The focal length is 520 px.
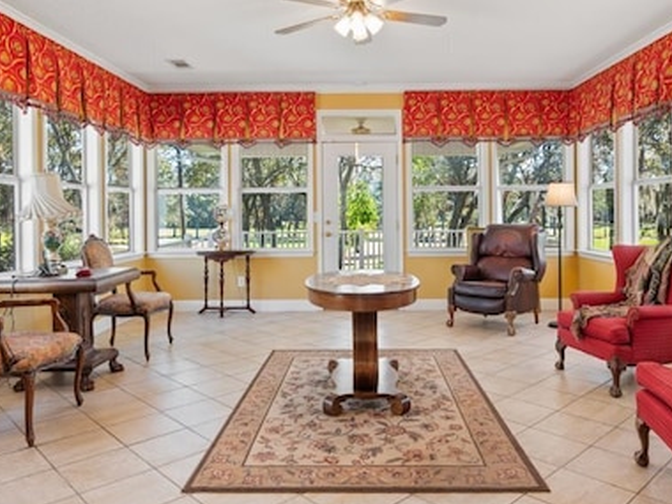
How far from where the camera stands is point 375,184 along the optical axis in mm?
6098

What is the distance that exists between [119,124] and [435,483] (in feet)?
14.8

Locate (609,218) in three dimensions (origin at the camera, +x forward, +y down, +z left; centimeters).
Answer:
(535, -36, -286)

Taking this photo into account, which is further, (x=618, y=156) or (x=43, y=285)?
(x=618, y=156)

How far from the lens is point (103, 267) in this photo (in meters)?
4.50

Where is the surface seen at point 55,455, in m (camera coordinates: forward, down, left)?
(2.71, 0.99, 1.37)

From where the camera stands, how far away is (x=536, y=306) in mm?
5197

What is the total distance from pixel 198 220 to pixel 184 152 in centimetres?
82

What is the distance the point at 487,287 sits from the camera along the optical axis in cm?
503

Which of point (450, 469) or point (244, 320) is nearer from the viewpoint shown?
point (450, 469)

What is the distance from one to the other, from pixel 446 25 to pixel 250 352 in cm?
309

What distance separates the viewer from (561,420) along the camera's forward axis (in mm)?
2984

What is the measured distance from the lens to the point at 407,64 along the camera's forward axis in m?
5.06

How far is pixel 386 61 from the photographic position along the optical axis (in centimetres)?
494

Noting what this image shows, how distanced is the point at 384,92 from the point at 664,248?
11.4 ft

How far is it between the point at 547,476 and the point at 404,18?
8.65ft

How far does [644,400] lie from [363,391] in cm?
150

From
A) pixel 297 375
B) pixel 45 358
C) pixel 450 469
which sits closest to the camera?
pixel 450 469

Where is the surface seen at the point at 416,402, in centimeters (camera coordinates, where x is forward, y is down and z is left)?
(328, 92, -50)

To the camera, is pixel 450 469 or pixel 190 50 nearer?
pixel 450 469

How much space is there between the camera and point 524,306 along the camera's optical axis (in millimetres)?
5031

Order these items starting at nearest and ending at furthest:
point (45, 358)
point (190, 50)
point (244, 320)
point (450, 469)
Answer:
point (450, 469), point (45, 358), point (190, 50), point (244, 320)

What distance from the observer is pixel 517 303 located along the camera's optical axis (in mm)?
4965
